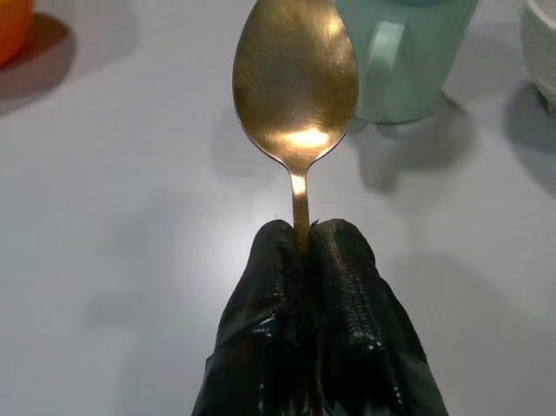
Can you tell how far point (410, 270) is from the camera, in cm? Approximately 15.7cm.
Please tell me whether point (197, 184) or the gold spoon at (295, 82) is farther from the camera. It's point (197, 184).
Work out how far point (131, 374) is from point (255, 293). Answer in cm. Around 10.0cm, point to point.
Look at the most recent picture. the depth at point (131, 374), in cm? The camera is 13.6cm from point (131, 374).
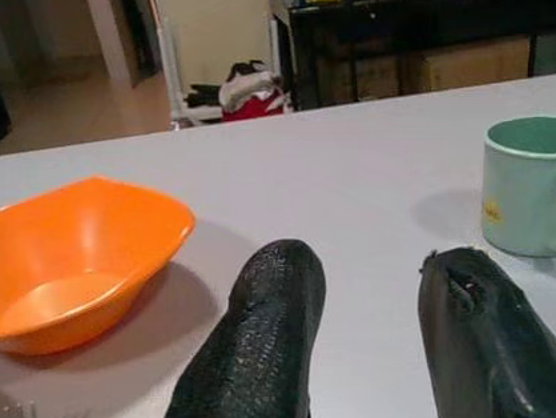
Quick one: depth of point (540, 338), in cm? 6.4cm, roughly.
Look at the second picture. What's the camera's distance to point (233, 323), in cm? 7.2cm from the camera.
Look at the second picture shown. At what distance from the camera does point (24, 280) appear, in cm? About 38.8cm.
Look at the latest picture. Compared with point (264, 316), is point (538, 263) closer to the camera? No.
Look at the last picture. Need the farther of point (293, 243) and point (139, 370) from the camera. Point (139, 370), by depth.
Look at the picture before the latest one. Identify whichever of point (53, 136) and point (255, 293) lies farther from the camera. Probably point (53, 136).
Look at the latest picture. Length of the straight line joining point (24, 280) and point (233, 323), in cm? Estimated: 36.0cm.
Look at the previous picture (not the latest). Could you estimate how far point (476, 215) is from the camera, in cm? Point (476, 215) sits about 17.3cm away.
